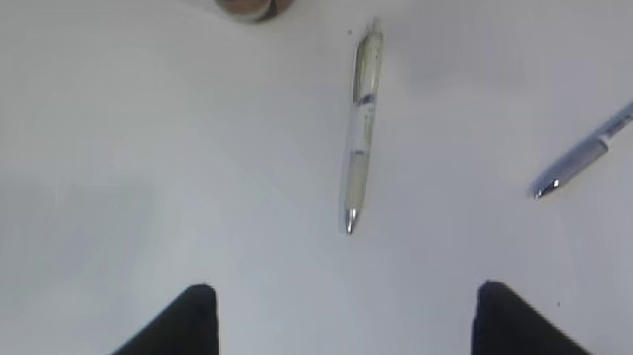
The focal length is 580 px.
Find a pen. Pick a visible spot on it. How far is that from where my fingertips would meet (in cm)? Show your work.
Where the fingertips would meet: pixel (345, 325), depth ≈ 12.0 cm
Pen: pixel (370, 49), depth ≈ 38.1 cm
Ahead = object depth - fingertip depth = 38.1 - 12.0 = 26.1 cm
Right of the fingertips ≈ 2.1 cm
Down from the fingertips ≈ -11.3 cm
Total distance = √(ahead² + right² + down²) = √(26.1² + 2.1² + (-11.3)²) = 28.5 cm
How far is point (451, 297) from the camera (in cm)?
36.5
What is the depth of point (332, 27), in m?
0.393
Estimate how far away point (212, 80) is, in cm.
38.9
